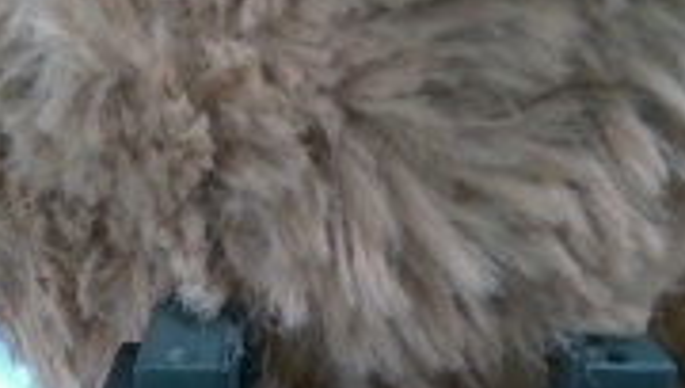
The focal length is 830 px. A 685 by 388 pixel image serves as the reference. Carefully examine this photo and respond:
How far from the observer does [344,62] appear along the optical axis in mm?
82

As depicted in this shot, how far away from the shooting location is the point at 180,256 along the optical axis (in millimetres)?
84

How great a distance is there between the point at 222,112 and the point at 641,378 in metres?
0.05

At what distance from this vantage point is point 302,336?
84 millimetres

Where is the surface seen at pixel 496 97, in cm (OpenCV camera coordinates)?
(1.5, -0.9, 8.2)

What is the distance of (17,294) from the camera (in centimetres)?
9.4

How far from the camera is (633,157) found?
0.08 metres

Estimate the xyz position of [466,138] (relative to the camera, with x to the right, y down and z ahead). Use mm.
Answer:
(12, -5, 82)

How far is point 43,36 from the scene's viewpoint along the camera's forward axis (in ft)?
0.28

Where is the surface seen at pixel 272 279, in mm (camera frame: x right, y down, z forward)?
(-7, 9, 83)

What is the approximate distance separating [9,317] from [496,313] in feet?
0.18

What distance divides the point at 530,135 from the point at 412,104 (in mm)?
12

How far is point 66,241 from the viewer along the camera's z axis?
91 mm

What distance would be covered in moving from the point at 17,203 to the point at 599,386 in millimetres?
65

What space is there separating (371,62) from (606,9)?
2.3cm

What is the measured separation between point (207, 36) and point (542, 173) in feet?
0.12

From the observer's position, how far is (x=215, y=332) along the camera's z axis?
0.08 m

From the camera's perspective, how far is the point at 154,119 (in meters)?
0.08
